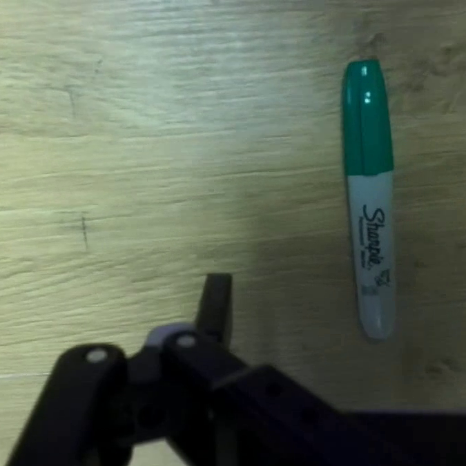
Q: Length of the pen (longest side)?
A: 14.3 cm.
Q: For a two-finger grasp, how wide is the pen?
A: 2.1 cm.
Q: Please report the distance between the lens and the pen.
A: 23.8 cm.
